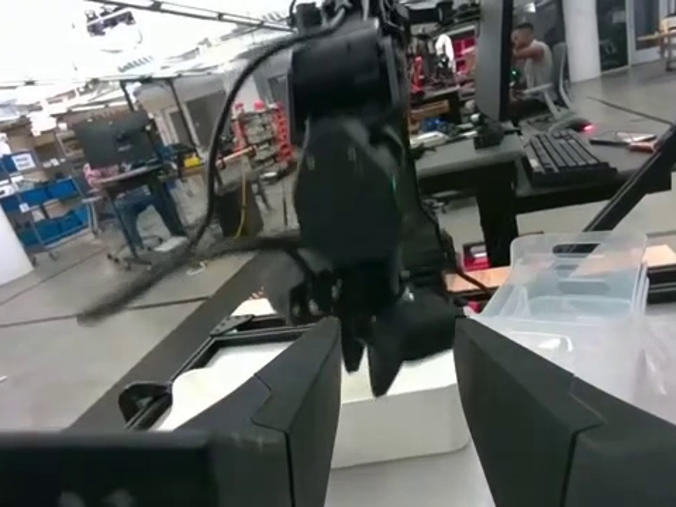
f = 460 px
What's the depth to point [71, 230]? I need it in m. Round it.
5.33m.
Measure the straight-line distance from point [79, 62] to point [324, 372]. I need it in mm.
5969mm.
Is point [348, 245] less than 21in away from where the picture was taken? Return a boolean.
True
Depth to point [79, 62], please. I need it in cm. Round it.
496cm.
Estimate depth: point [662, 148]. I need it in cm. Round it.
51cm.
